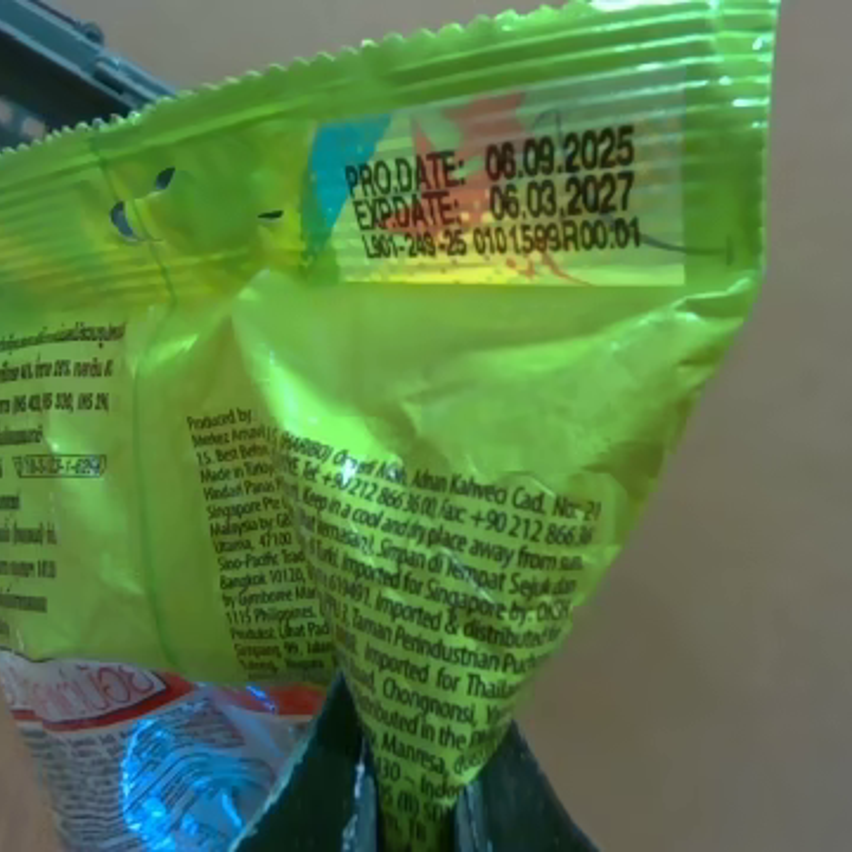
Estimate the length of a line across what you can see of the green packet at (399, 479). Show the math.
Real size ≈ 7.2 cm
Edges: (277, 70), (483, 762)
Size in the image = √((483 − 277)² + (762 − 70)²) = 722 px
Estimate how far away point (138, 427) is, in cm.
10.7
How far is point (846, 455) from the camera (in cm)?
31.3
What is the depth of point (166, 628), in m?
0.112
